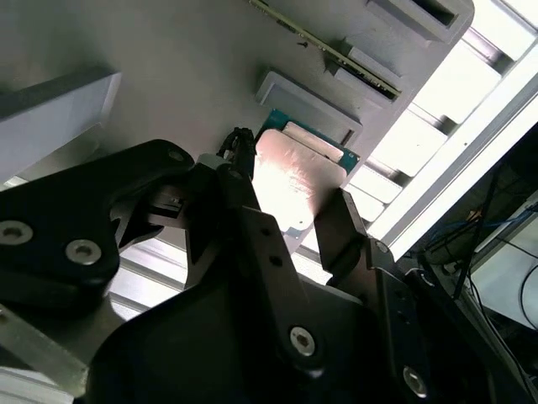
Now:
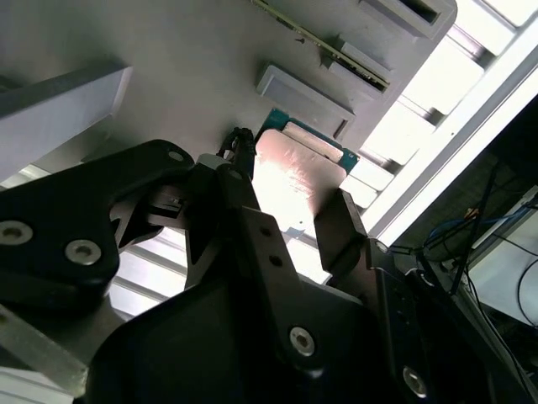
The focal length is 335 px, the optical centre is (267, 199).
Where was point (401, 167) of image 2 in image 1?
[410, 179]
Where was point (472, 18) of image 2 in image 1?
[490, 21]
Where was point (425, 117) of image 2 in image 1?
[436, 126]
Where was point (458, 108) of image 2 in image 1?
[472, 117]
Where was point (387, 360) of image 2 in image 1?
on the gripper
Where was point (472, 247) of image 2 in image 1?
[475, 250]
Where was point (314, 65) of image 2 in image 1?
[318, 71]
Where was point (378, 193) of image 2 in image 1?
[385, 206]
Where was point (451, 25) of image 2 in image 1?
[467, 28]
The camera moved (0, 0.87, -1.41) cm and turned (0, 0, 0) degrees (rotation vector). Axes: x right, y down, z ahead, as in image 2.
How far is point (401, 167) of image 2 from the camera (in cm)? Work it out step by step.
Match in image 1: (410, 179)
Lens distortion: small
Without the rotation = (410, 179) rotated by (0, 0, 0) degrees = (410, 179)
Shift in y = 179 - 167 = 12 px
Pixels from centre = 179 - 199 = -20 px
Depth = (focal length · move down - pixels from centre · move ahead) / shift = (335 · 0.87 - (-20) · (-1.41)) / 12 = (291.45 - 28.2) / 12 = 263.25 / 12 = 21.9 cm
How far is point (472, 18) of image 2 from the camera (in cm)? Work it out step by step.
Match in image 1: (490, 21)
Lens distortion: small
Without the rotation = (490, 21) rotated by (0, 0, 0) degrees = (490, 21)
Shift in x = 490 - 472 = 18 px
Pixels from centre = 490 - 267 = 223 px
Depth = (focal length · move right - pixels from centre · move ahead) / shift = (335 · 0 - 223 · (-1.41)) / 18 = (0 - (-314.43)) / 18 = 314.43 / 18 = 17.5 cm
